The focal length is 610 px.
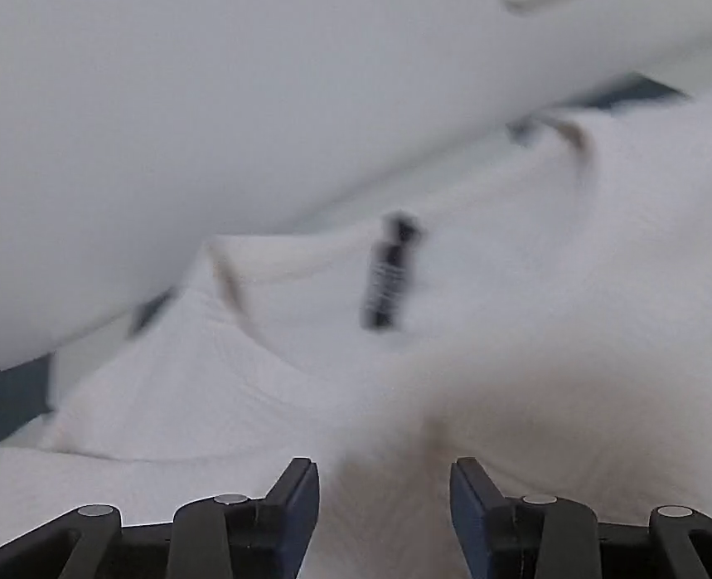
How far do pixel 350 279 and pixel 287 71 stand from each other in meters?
0.110

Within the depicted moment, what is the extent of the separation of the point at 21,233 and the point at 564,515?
373mm

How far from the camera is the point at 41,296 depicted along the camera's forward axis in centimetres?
39.4

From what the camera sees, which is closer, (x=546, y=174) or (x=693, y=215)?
(x=693, y=215)

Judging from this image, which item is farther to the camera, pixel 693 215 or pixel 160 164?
pixel 160 164

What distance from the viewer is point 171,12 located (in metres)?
0.272

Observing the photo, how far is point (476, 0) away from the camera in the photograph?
27.0 centimetres

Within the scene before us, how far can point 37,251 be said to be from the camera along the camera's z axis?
369 mm

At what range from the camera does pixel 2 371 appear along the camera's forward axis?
445mm

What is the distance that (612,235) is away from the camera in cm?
25.0

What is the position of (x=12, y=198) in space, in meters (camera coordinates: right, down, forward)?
(-0.212, -0.058, 0.341)

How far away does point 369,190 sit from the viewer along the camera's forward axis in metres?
0.343

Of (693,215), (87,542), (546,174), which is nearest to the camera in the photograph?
(87,542)

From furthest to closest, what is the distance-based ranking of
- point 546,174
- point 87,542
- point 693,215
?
point 546,174, point 693,215, point 87,542

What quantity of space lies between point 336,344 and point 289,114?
121mm

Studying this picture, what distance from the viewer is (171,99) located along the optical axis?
304 millimetres

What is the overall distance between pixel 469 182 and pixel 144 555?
27.6 centimetres

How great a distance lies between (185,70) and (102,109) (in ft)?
0.173

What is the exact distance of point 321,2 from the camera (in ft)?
0.892

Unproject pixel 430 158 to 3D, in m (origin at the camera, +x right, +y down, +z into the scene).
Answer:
(0.039, -0.071, 0.329)

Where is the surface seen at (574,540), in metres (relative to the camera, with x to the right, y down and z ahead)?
(0.031, 0.035, 0.079)

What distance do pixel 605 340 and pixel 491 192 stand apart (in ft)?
0.386

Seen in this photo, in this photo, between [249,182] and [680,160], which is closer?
[680,160]
